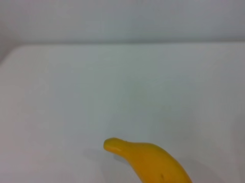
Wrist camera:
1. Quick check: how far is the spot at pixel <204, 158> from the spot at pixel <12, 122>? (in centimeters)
27.7 centimeters
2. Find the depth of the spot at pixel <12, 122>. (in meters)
0.359 meters
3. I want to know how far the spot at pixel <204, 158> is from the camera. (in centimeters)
27.3 centimeters
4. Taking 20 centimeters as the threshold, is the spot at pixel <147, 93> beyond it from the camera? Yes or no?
Yes
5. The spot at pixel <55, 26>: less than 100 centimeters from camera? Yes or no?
Yes
